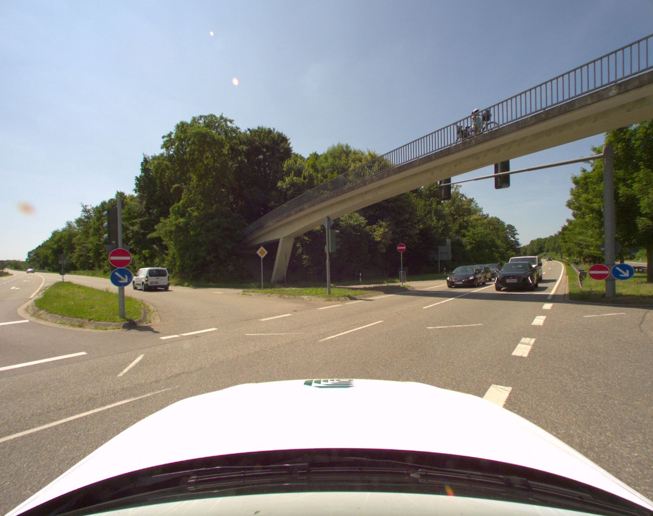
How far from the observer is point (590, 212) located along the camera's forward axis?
57.4 ft

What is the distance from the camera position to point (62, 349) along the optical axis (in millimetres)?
6471

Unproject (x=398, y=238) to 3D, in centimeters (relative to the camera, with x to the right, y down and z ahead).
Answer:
(847, -223, 3605)

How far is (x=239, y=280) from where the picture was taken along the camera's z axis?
2985 cm

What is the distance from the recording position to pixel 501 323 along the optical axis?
24.5ft

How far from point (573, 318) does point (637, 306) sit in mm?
3721

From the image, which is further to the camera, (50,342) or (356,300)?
(356,300)

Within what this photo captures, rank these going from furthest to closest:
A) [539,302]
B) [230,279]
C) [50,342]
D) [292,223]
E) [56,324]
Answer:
1. [230,279]
2. [292,223]
3. [539,302]
4. [56,324]
5. [50,342]

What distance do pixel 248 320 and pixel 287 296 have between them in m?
7.34

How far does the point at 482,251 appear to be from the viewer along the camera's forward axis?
63.3 m

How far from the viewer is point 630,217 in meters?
16.1

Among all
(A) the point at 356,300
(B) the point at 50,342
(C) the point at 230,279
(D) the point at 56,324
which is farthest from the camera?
(C) the point at 230,279

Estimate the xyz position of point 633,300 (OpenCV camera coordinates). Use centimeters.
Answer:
(1031, 141, 1024)

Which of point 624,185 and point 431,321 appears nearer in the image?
point 431,321

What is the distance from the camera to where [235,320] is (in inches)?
383

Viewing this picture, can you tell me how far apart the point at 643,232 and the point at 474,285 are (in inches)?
325

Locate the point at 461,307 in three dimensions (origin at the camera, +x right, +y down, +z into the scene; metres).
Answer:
(4.73, 1.73, 10.69)

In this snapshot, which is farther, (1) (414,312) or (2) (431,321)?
(1) (414,312)

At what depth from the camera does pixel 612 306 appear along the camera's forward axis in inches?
376

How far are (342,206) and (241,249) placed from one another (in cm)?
1691

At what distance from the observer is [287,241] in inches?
1108

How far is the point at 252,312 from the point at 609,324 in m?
10.0

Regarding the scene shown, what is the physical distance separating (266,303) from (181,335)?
6.50 m
